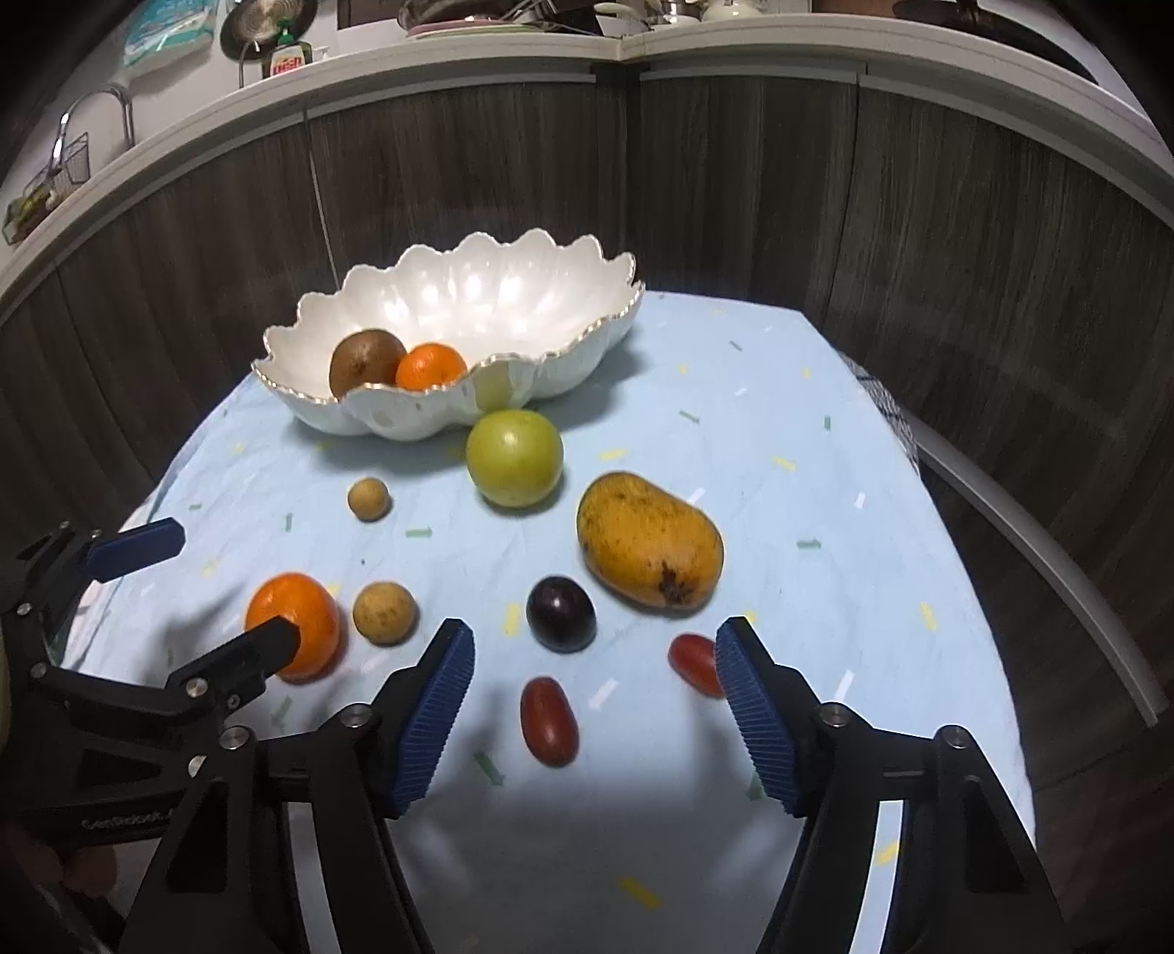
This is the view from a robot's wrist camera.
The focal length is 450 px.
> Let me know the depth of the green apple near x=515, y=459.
200 mm
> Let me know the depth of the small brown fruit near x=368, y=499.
214 mm
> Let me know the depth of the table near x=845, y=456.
243 mm
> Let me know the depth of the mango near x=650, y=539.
166 mm
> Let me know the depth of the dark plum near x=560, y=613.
161 mm
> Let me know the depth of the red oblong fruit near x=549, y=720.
138 mm
